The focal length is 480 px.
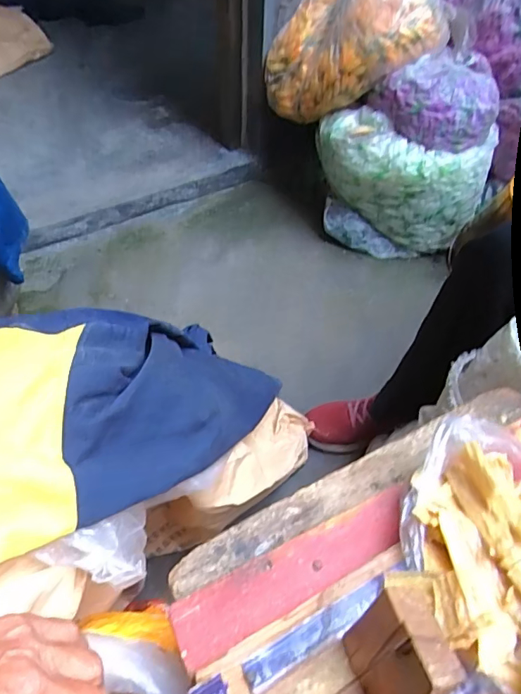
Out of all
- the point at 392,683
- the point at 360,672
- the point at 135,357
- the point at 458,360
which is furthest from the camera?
the point at 458,360

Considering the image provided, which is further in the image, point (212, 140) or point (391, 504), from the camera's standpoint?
point (212, 140)

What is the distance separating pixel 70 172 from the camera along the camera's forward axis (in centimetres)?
130.7

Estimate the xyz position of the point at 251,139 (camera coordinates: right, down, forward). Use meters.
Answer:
(-0.025, -0.591, 1.366)

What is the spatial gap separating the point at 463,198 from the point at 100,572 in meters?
1.10

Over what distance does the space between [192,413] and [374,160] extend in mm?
815

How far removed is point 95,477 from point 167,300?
2.377ft

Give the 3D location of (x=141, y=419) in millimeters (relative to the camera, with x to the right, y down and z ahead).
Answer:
(-113, 69, 454)

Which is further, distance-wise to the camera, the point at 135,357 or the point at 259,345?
the point at 259,345

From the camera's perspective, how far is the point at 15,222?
0.85m

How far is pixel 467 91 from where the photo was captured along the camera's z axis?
1.05 m

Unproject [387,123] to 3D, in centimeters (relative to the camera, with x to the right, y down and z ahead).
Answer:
(28.8, -50.7, 108.8)

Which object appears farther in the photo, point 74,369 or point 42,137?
point 42,137

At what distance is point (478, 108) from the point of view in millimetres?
1045

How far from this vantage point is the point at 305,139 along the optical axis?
130.2cm

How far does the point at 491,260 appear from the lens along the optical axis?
625 mm

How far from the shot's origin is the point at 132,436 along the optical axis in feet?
1.45

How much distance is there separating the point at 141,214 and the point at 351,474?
41.78 inches

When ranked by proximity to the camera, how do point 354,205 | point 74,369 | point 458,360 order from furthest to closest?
point 354,205 → point 458,360 → point 74,369

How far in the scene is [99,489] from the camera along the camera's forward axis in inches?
15.99

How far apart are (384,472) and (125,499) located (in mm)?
225

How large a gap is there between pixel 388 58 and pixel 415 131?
163 millimetres

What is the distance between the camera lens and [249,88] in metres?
1.35
